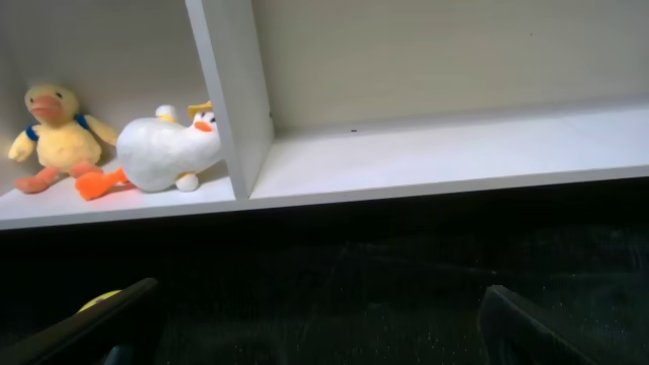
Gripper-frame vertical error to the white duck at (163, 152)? 49 mm down
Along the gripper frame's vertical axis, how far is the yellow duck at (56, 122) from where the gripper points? 47 mm down
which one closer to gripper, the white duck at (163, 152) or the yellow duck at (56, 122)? The white duck
